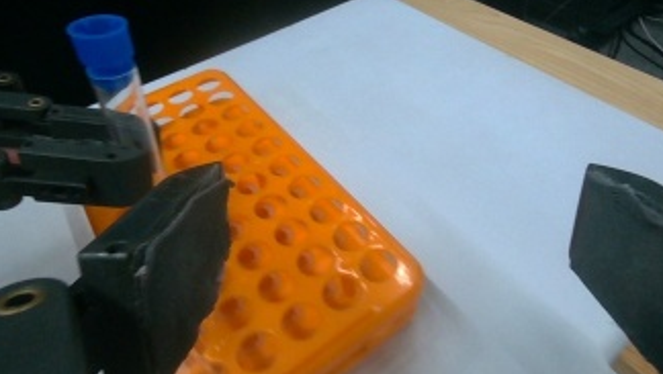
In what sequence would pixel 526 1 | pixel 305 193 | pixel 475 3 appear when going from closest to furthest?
pixel 305 193
pixel 475 3
pixel 526 1

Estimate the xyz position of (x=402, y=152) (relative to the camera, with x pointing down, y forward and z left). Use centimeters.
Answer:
(-2.7, 33.7, -5.5)

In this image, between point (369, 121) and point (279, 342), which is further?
point (369, 121)

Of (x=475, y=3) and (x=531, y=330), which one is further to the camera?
(x=475, y=3)

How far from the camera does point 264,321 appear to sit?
204 mm

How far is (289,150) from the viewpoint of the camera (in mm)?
278

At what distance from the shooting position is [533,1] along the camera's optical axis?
1355mm

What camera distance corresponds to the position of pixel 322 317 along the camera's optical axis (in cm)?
20.3

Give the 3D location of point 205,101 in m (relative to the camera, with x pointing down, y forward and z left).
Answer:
(-0.062, 0.323, 0.090)

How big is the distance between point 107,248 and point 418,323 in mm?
210

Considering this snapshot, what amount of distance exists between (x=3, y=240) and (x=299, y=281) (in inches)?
9.18

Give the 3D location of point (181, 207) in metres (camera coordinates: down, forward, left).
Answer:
(0.003, 0.077, 0.025)

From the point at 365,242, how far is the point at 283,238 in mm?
44

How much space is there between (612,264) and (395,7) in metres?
0.471

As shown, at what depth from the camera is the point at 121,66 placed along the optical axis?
0.461ft

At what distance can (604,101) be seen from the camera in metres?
0.384

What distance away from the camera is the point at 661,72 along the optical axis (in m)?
1.365

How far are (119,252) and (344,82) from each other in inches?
14.16

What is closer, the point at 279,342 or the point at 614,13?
the point at 279,342

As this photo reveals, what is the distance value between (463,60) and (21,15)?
0.843 m

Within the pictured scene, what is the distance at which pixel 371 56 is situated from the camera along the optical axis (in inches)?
16.99

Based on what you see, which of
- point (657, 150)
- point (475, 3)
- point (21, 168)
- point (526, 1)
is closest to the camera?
point (21, 168)

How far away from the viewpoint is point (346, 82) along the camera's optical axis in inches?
15.96
